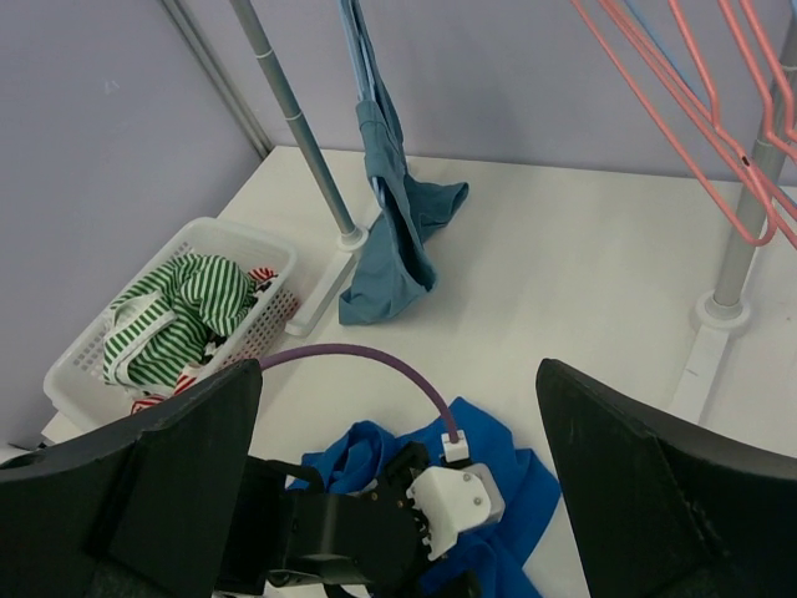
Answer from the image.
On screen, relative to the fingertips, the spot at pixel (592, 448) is lower.
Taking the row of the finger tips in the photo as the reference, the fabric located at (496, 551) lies below it.
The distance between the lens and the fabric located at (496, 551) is 0.477 metres.
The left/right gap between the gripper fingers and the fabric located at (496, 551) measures 0.093 metres right.
